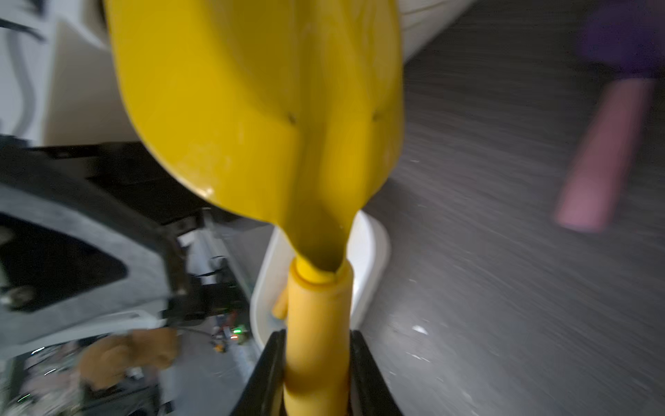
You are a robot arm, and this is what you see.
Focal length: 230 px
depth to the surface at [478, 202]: 240 mm
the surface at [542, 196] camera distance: 207 mm
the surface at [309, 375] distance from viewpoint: 64 mm
